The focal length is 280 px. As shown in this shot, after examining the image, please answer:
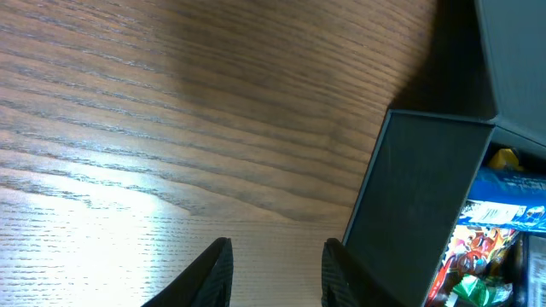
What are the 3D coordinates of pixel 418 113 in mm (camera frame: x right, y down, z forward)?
(104, -29, 201)

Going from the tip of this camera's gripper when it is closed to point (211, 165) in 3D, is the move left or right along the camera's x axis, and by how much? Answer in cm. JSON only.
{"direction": "left", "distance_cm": 4.2}

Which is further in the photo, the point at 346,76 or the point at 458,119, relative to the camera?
the point at 346,76

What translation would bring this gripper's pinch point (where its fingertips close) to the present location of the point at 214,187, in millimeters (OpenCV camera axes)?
(-41, -11, 95)

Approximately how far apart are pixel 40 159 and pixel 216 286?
0.460ft

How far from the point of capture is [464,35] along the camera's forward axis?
0.769 feet

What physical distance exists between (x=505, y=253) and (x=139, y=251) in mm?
290

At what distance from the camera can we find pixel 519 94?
16.7 centimetres

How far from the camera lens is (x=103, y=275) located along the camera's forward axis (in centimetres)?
17.8

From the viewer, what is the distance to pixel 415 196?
0.617 ft

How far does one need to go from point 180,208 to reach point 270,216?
6.6 cm

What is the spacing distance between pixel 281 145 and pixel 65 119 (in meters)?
0.131

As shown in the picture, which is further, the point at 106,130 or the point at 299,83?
the point at 299,83

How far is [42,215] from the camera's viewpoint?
0.158 m

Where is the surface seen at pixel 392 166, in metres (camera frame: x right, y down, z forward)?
(0.089, 0.010, 0.211)

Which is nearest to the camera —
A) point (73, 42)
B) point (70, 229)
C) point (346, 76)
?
point (73, 42)

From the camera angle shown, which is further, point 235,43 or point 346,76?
point 346,76

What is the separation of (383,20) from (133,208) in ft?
0.716

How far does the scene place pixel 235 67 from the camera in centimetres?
17.6

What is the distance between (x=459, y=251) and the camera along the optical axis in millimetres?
213

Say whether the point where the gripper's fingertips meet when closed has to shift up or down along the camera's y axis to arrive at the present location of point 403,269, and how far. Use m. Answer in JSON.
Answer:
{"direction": "down", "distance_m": 0.044}

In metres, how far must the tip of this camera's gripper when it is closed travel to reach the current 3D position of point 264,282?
0.146

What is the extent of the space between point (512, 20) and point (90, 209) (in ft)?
0.977

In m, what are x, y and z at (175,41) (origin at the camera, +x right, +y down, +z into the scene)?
(-0.059, -0.066, 0.161)

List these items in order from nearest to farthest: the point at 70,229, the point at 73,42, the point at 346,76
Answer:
the point at 73,42
the point at 70,229
the point at 346,76

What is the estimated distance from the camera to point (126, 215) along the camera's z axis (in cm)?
17.4

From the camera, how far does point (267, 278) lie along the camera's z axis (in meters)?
0.223
